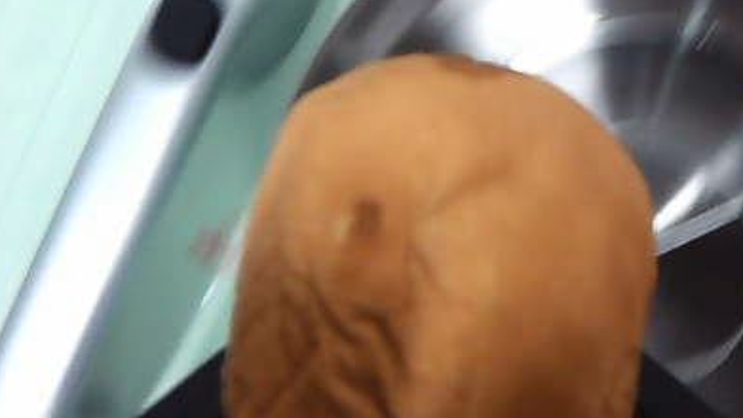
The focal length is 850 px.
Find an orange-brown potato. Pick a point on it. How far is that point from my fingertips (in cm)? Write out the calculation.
Where the fingertips would meet: pixel (423, 347), depth: about 12.3 cm
Orange-brown potato: pixel (438, 337), depth: about 7.5 cm
Forward = object depth - fingertip depth = 7.5 - 12.3 = -4.8 cm
Right of the fingertips: about 0.1 cm
Down from the fingertips: about -1.2 cm
Distance = sqrt(forward^2 + right^2 + down^2) = sqrt((-4.8)^2 + 0.1^2 + (-1.2)^2) = 4.9 cm
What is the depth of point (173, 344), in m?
0.23
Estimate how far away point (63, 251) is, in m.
0.20
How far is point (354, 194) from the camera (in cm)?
8.1
